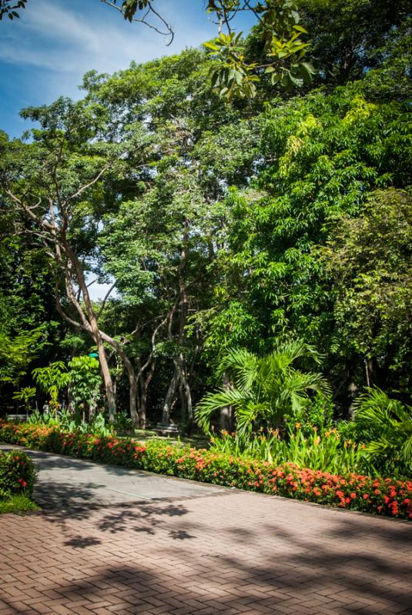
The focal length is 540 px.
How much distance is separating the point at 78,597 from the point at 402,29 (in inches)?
779

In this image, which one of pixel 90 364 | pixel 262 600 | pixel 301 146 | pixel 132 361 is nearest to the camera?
pixel 262 600

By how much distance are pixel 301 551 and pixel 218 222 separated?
13440 mm

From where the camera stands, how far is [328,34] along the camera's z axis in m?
19.8

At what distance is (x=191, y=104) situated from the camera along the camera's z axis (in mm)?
21562

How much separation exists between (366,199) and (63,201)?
1176cm

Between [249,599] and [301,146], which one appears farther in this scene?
[301,146]

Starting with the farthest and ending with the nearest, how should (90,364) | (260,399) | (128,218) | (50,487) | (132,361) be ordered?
(132,361) → (128,218) → (90,364) → (260,399) → (50,487)

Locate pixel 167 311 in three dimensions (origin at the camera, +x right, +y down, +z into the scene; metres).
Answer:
(-1.84, 0.20, 25.72)

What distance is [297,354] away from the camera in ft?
37.5

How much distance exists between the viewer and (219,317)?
14.5m

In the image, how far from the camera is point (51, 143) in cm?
2028

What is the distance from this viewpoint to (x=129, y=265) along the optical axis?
19.2m

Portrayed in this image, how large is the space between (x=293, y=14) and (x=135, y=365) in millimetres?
27797

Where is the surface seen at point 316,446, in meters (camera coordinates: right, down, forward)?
(1.93, 2.43, 9.39)

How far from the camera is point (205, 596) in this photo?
175 inches

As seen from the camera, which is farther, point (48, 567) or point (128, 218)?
point (128, 218)

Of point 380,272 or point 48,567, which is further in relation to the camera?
point 380,272

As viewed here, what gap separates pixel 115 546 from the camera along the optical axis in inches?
229

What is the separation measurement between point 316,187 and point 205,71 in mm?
10476

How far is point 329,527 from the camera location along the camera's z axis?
22.7 feet

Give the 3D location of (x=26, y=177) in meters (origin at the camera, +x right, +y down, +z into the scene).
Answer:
(-6.62, -4.81, 19.84)

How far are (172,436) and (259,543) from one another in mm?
17228
